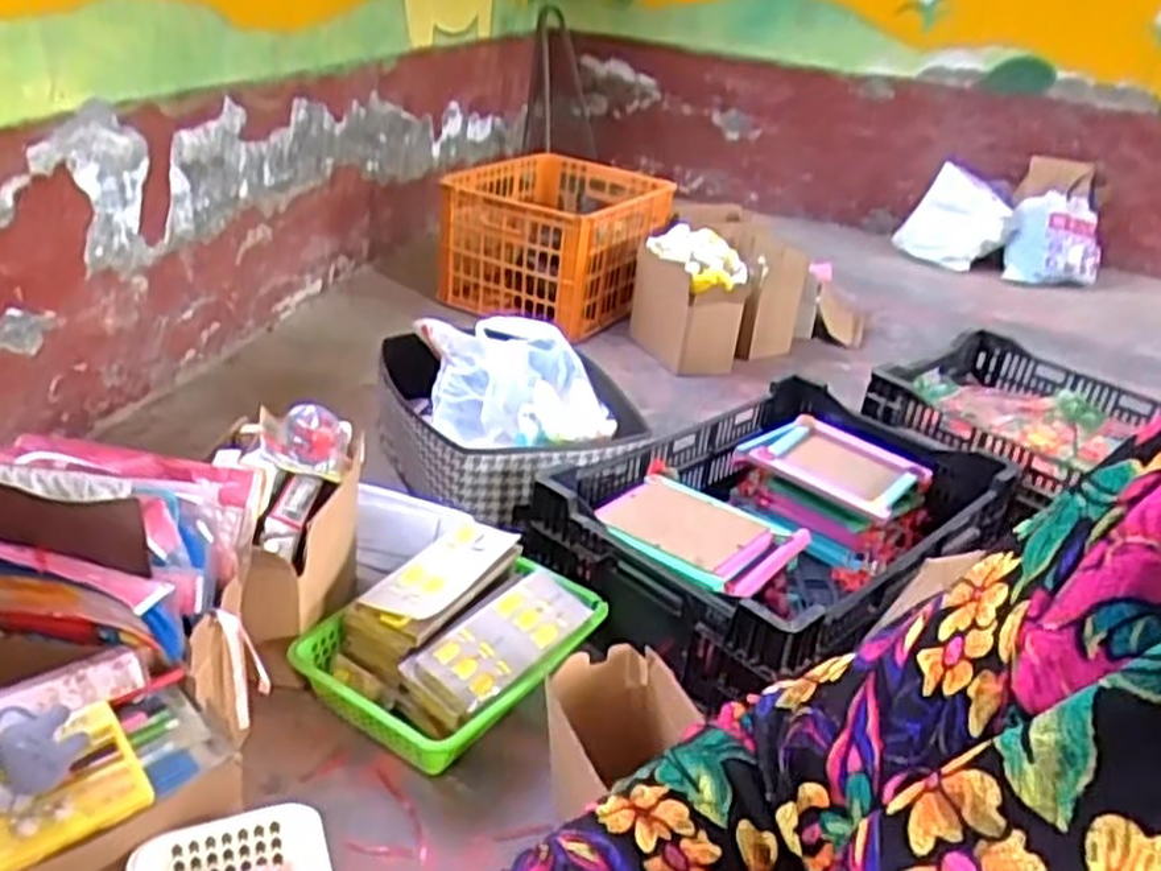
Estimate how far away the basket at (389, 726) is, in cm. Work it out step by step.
Edge pixels: (379, 744), (563, 576)
True size: about 29.3 cm
Size in the image = sqrt((563 - 379)^2 + (744 - 576)^2) = 249 px
Focal length: about 940 px
Distance from the camera = focal length * true size / size in the image = 940 * 29.3 / 249 = 110.6 cm
